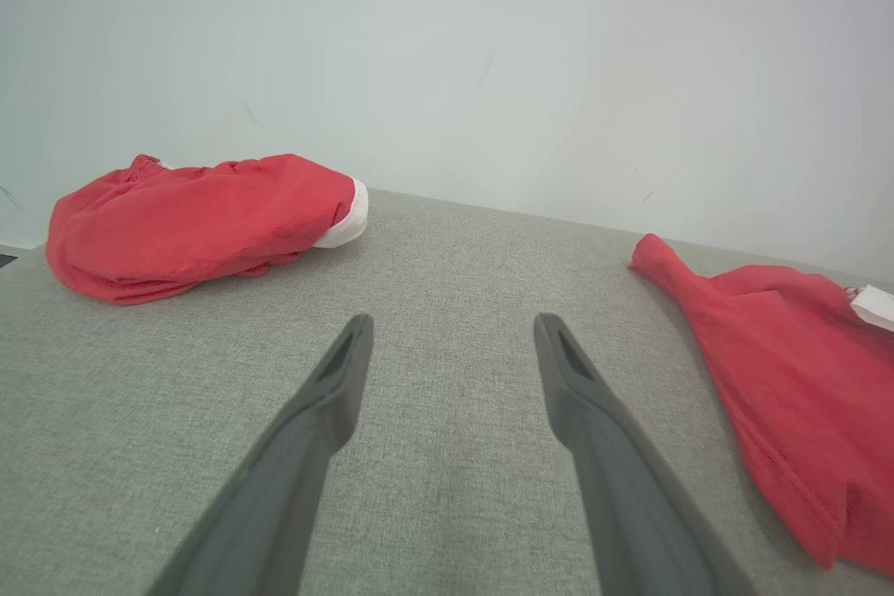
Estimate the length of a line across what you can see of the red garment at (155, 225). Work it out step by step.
Real size ≈ 19.3 cm
Edges: (45, 252), (352, 178)
Apparent size = √((352 - 45)² + (252 - 178)²) = 316 px
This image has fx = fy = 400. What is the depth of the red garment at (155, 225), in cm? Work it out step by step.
Distance from the camera = focal length · real size / apparent size = 400 · 19.3 / 316 = 24.4 cm
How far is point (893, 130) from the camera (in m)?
0.511
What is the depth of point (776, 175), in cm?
55.5
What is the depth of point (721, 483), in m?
0.189
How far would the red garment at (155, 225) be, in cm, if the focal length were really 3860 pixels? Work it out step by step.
Distance from the camera = focal length · real size / apparent size = 3860 · 19.3 / 316 = 235.8 cm
